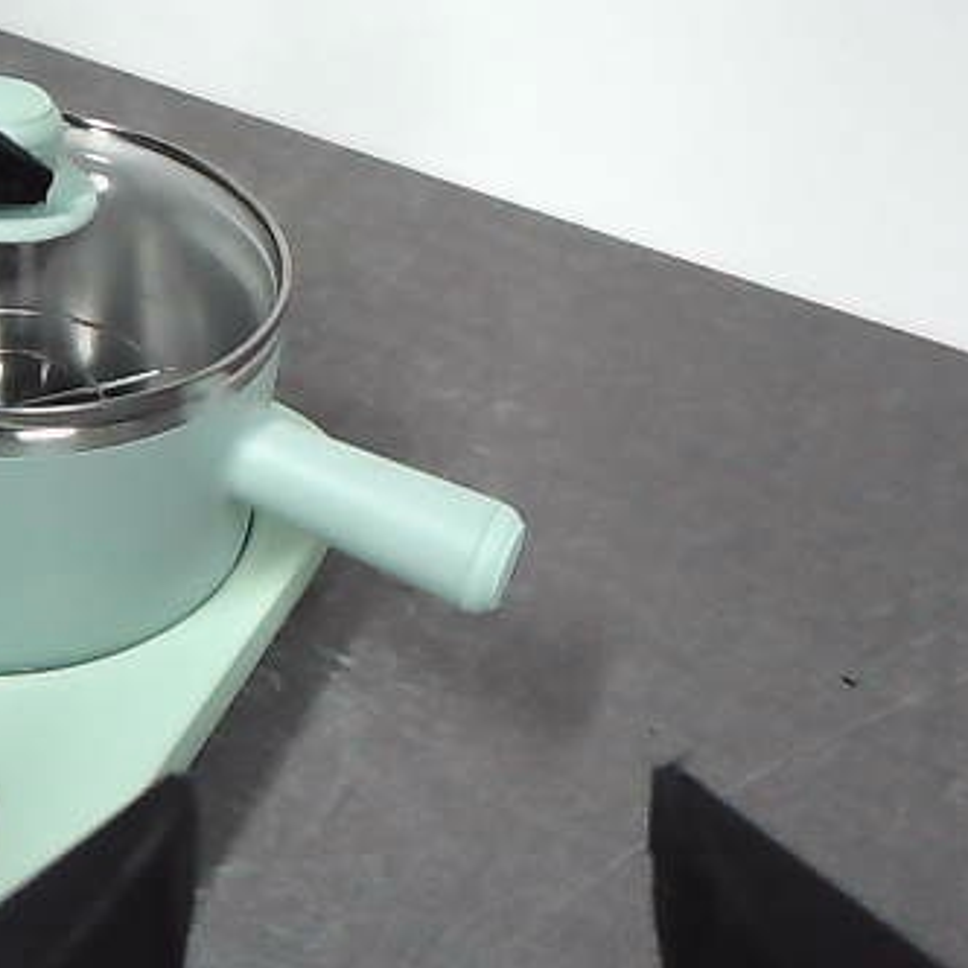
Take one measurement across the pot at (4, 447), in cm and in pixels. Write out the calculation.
True size ≈ 14.4 cm
Edges: (66, 125), (134, 643)
Size in pixels = √((134 - 66)² + (643 - 125)²) = 522 px
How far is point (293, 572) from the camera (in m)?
0.42
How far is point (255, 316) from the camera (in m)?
0.38
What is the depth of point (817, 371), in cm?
68.0
